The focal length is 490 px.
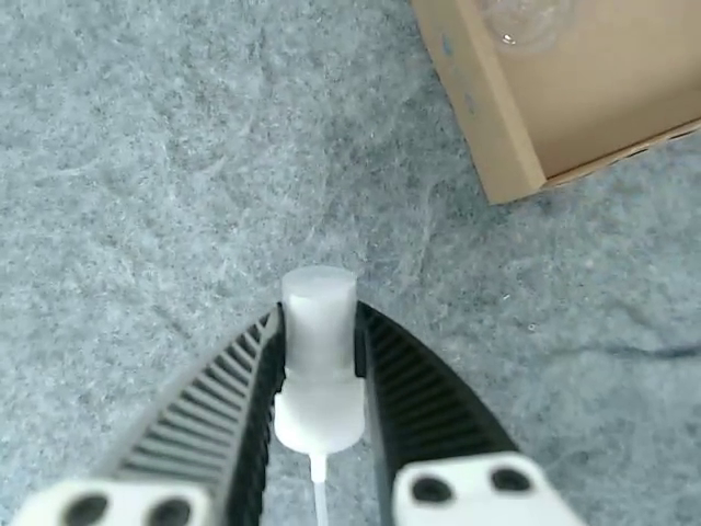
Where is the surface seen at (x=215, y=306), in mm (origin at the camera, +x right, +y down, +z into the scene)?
(-66, 19, 241)

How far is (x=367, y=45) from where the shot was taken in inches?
9.29

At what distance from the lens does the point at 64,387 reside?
9.76 inches

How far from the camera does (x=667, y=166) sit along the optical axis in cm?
22.5

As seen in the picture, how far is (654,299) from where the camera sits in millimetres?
227

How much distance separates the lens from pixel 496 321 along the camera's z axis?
23.3cm

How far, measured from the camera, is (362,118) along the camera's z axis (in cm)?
23.5

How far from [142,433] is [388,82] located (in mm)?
196

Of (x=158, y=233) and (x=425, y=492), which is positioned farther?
(x=158, y=233)

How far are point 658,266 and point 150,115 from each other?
9.83 inches

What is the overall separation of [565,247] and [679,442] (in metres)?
0.105

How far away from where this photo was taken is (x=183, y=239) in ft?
0.792

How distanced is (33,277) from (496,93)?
0.230 m

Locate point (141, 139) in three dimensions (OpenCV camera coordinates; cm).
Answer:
(-10.2, -6.2, 24.2)

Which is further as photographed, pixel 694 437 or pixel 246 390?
pixel 694 437

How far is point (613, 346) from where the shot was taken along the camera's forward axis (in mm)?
230

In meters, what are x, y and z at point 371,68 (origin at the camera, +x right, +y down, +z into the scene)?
(0.010, -0.095, 0.236)

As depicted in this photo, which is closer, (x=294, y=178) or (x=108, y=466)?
(x=108, y=466)

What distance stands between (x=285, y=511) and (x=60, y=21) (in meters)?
0.263

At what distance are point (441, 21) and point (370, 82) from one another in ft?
0.151

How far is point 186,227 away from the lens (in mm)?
241
